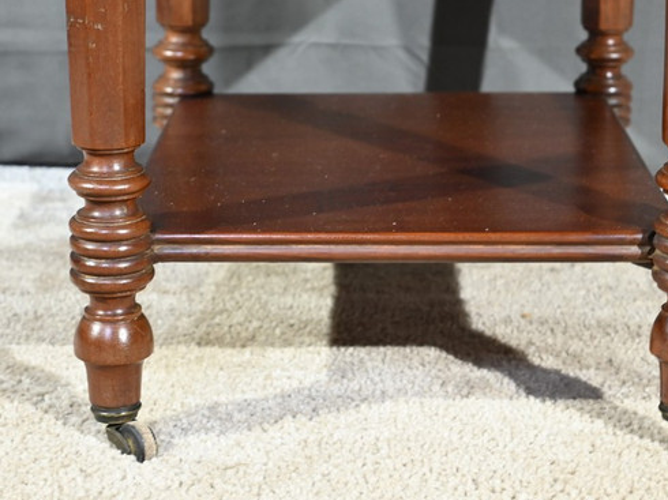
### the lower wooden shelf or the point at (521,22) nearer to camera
the lower wooden shelf

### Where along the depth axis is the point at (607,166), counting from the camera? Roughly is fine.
1.6 m

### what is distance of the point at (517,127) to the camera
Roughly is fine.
1.7 m

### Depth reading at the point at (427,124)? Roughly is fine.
1.7 m

